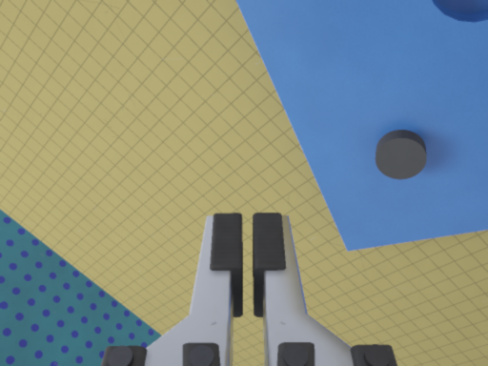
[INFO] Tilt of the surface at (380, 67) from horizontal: 0°
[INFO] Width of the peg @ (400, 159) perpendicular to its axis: 2.1 cm
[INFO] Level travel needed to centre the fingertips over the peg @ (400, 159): 5.0 cm
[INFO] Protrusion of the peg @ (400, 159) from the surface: 0.8 cm
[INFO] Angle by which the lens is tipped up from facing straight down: 39°
